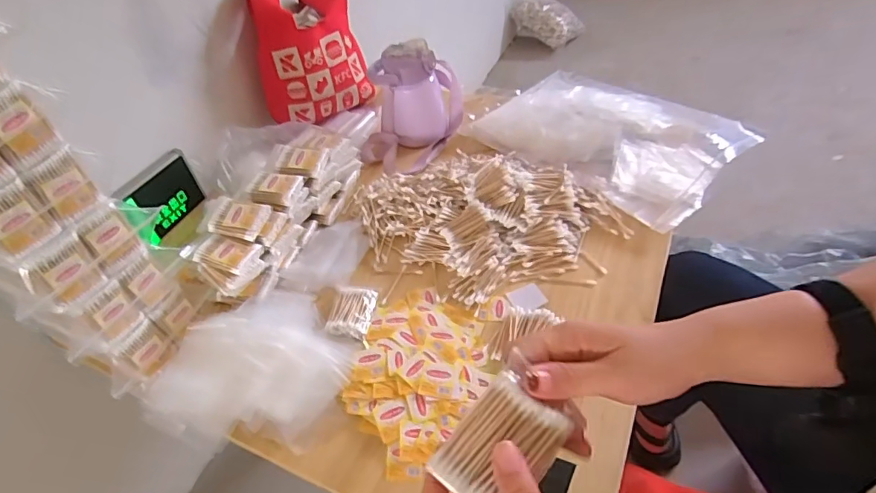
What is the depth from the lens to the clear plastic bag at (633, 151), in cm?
84.8
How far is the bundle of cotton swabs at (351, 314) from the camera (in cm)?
68.1
